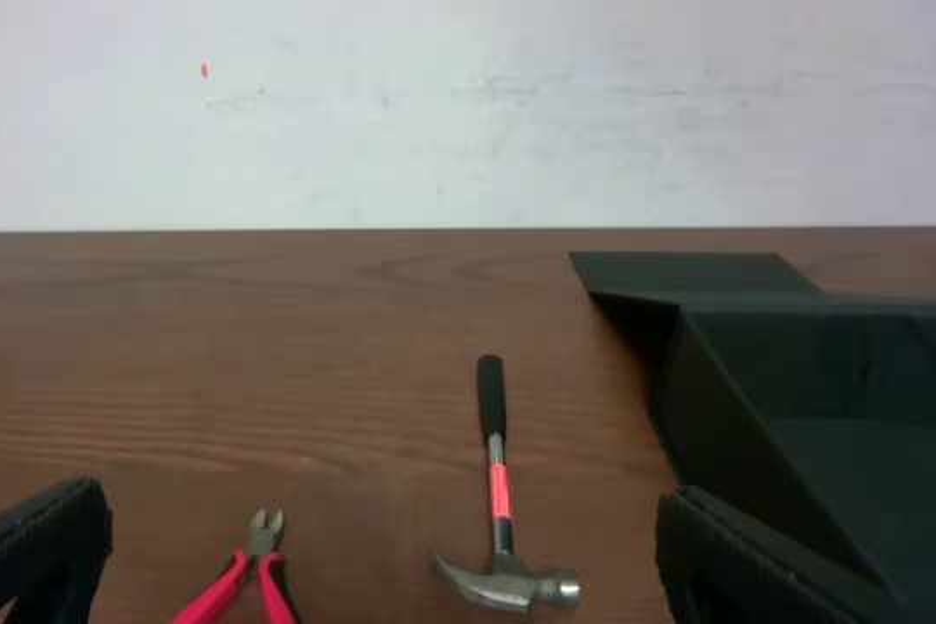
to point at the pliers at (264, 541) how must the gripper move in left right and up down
left by 5.8 cm / down by 14.7 cm

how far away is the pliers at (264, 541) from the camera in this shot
approx. 27.2 cm

